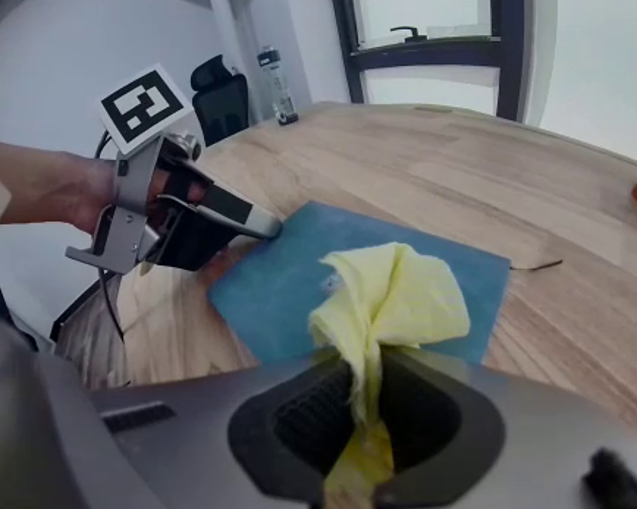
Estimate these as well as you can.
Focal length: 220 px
Depth to the notebook seen at (284,275), please.
About 18.4 cm
Find the distance between the cloth seen at (388,299) and the camera.
About 10.5 cm
What's the camera depth reading for the spot at pixel (294,385)?
About 7.2 cm
Depth to the spot at pixel (537,342), please.
About 8.7 cm
delta depth the spot at pixel (288,116) vs the spot at pixel (485,181)?
About 47.4 cm
Now find how far the spot at pixel (294,385) is from the notebook seen at (284,275).
About 11.7 cm
Next: the spot at pixel (355,299) or the spot at pixel (248,288), which is closer to the camera?
The spot at pixel (355,299)
